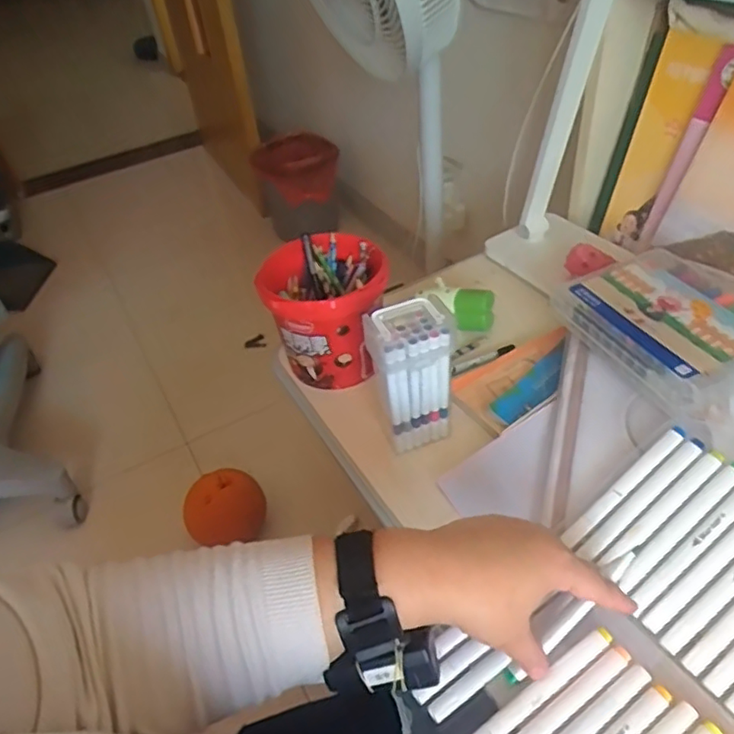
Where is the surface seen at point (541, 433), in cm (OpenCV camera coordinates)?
(16.2, 6.2, 56.2)

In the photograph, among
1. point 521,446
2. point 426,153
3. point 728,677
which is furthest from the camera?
point 426,153

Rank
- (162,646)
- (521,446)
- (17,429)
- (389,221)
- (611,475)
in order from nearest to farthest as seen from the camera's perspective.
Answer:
(162,646)
(611,475)
(521,446)
(17,429)
(389,221)

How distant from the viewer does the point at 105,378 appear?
159.0cm

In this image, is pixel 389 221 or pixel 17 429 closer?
pixel 17 429

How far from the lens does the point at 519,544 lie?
383mm

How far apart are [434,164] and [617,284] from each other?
58.5cm

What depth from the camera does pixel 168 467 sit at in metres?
1.47

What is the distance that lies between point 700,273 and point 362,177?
4.852 feet

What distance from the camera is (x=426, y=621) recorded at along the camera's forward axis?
0.36 meters

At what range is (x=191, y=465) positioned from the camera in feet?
4.88

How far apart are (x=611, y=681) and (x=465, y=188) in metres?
1.16

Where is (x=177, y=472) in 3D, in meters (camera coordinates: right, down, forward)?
(-0.462, 0.256, 1.475)

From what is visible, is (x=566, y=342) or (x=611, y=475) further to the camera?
(x=566, y=342)

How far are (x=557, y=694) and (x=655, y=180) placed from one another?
0.59 meters

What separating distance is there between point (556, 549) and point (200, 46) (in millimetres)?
1645

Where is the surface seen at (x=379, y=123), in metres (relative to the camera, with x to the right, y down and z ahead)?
(0.036, -0.693, 1.729)

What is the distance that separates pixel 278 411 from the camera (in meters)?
1.50

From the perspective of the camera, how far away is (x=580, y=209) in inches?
32.57

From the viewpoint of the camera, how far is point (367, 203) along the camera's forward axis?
2.02m

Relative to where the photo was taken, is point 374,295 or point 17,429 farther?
point 17,429

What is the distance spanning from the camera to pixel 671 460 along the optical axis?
18.94 inches

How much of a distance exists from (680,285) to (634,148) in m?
0.25
